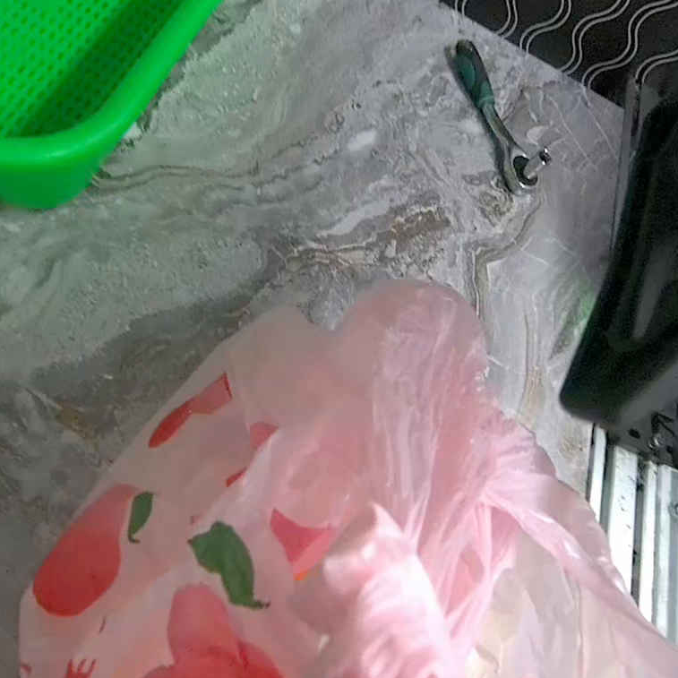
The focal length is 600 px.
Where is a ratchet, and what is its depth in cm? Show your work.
Position in the image: (499, 115)
Endpoints: (468, 40), (533, 187)
Apparent size = √((533 − 468)² + (187 − 40)²) = 161 px
True size ≈ 14.4 cm
Distance = focal length × true size / apparent size = 600 × 14.4 / 161 = 53.7 cm
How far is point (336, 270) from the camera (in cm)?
43.7
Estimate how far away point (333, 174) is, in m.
0.471
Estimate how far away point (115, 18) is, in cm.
44.9
